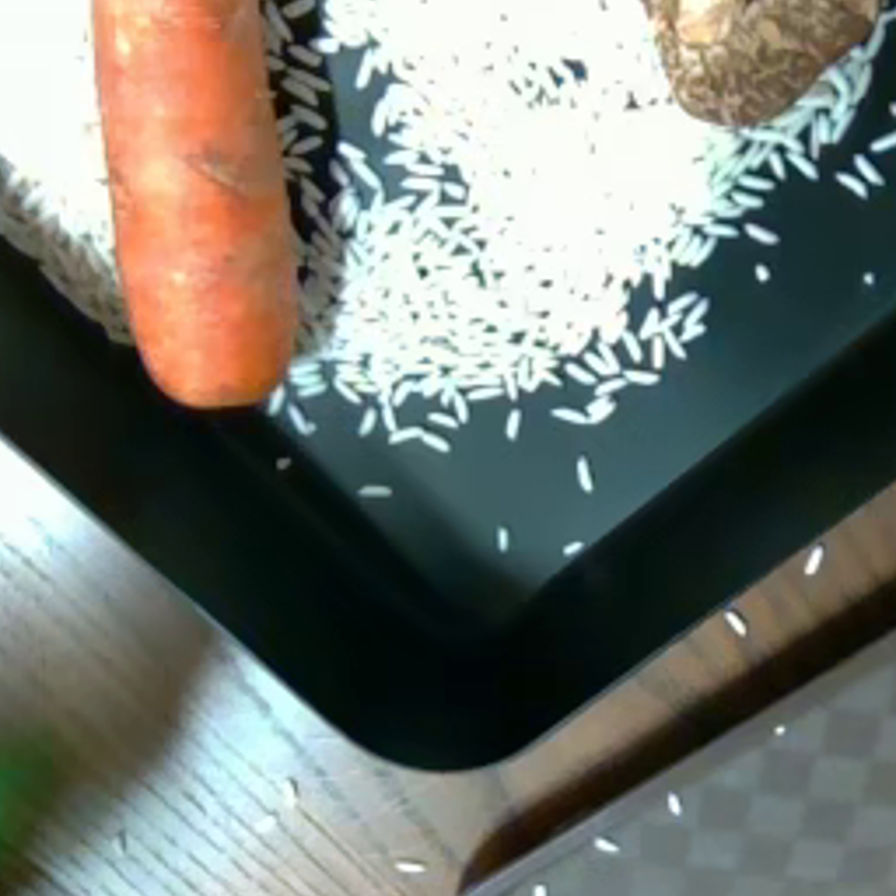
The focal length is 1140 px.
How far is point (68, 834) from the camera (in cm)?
27.3
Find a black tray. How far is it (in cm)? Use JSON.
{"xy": [446, 638], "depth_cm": 24.2}
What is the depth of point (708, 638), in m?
0.249
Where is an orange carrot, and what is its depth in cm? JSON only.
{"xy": [197, 166], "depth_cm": 17.6}
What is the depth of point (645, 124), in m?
0.198
